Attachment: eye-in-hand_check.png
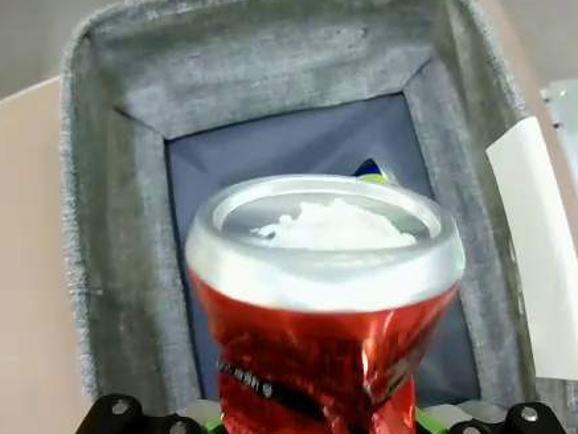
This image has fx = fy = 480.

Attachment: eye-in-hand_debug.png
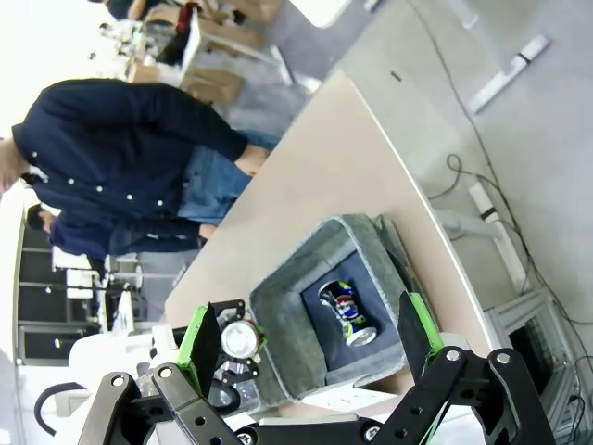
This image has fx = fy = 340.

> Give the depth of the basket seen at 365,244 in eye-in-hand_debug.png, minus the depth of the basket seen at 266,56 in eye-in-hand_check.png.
13.0 centimetres
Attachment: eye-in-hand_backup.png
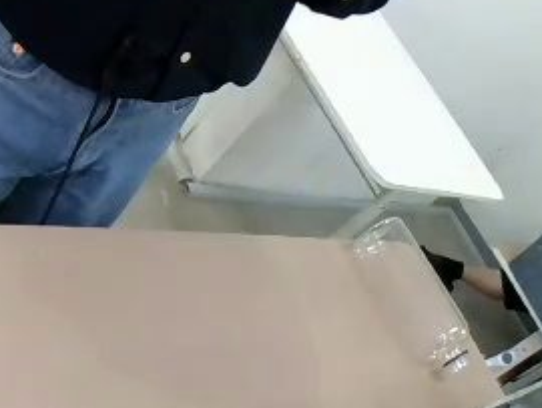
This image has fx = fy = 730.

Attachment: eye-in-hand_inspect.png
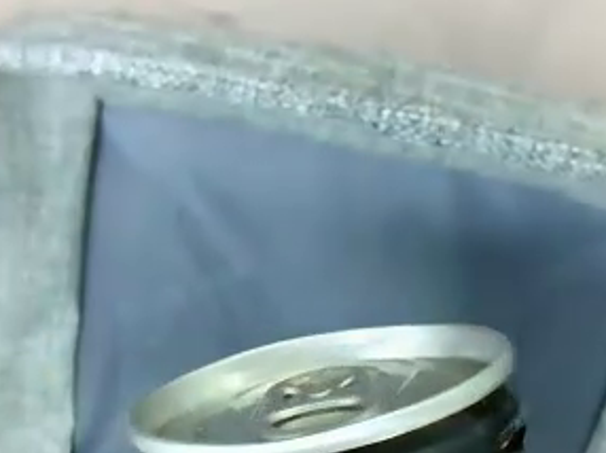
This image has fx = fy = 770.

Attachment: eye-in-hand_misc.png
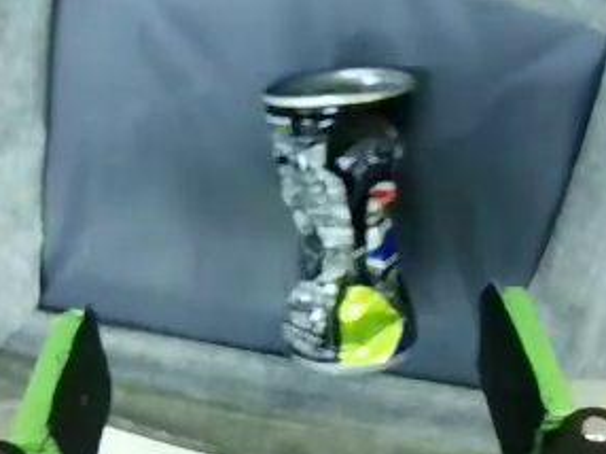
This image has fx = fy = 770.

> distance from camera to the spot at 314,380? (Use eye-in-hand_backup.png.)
80.2 centimetres
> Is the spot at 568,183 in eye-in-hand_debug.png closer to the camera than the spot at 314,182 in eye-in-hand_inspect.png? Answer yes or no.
no
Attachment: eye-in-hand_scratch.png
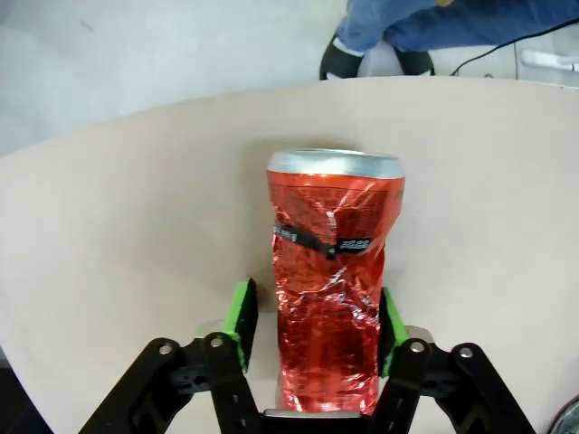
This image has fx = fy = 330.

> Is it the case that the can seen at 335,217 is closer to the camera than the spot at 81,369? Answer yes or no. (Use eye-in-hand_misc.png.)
no
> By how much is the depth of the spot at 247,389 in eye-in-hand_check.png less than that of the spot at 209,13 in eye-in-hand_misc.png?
16.8 centimetres
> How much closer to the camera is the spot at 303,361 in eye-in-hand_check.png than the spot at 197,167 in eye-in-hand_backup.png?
242.8 centimetres
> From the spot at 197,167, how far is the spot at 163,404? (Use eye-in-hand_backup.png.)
190.7 centimetres
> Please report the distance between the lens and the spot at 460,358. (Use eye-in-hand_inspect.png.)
11.0 centimetres
